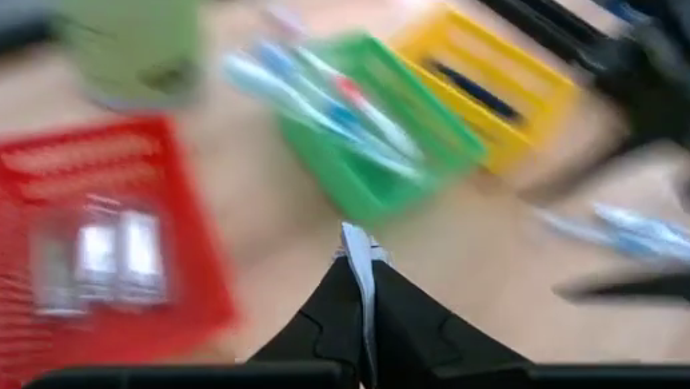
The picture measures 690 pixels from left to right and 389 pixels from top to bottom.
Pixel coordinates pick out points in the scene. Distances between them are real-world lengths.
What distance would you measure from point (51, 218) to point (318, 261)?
0.585ft

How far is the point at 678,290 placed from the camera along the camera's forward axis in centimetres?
19.5

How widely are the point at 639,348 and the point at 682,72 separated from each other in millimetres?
231

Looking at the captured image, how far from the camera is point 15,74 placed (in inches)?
13.16

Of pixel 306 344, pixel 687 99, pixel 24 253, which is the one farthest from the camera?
pixel 24 253

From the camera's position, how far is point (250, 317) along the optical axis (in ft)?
0.899

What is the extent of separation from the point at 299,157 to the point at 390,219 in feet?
0.296

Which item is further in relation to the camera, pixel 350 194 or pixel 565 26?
pixel 565 26

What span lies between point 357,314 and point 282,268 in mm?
230

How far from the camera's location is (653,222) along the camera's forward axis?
410mm

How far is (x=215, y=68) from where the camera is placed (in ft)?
1.285

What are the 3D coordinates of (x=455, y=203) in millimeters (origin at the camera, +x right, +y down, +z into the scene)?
(93, 8, 370)

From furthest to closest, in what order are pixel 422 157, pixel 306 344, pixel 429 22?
pixel 429 22 > pixel 422 157 > pixel 306 344

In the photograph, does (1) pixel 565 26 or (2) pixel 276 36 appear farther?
(1) pixel 565 26

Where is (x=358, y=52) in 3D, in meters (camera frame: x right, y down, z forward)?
(0.011, -0.124, 0.383)

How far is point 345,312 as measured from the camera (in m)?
0.075

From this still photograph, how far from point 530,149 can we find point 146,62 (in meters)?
0.307

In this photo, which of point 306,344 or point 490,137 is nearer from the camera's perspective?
point 306,344

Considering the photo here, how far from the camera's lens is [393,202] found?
28.4 centimetres

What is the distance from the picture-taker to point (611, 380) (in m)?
0.035

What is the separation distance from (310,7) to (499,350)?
1.575 feet

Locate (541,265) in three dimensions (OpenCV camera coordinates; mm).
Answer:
(159, 58, 356)

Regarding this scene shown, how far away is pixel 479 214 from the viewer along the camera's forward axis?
37.1 cm
